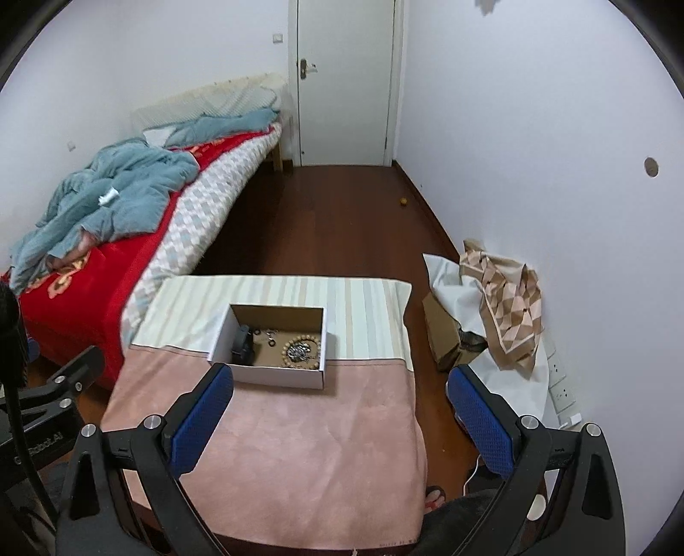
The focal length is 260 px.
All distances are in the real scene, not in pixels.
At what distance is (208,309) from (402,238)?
1198mm

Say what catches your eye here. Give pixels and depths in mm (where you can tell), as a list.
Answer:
- shallow white cardboard box (278,377): 383 mm
- bed (85,273)
- black watch (241,342): 409 mm
- closed white door (344,81): 1684 mm
- wooden bead bracelet (302,351)

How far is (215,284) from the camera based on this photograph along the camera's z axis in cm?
57.0

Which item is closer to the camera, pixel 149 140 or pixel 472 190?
pixel 472 190

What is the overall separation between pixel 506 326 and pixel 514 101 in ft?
2.62

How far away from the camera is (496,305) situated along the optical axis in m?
0.79

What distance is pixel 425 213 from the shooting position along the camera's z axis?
164.8 centimetres

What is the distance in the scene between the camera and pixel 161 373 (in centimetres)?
40.1

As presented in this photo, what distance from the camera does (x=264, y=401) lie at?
0.39 meters

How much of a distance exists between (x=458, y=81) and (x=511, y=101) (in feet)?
1.53

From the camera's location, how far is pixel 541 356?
616 mm

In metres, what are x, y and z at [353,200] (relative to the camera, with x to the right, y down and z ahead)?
(0.094, -0.629, 1.777)

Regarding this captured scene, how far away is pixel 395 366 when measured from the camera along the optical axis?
44.2 cm

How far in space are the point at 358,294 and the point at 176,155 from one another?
1.01 meters

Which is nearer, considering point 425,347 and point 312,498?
point 312,498

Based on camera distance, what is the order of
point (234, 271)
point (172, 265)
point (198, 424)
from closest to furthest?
point (198, 424)
point (172, 265)
point (234, 271)

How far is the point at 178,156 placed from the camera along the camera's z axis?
86.6 centimetres

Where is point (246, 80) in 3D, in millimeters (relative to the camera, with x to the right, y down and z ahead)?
(-752, -1688, 1521)
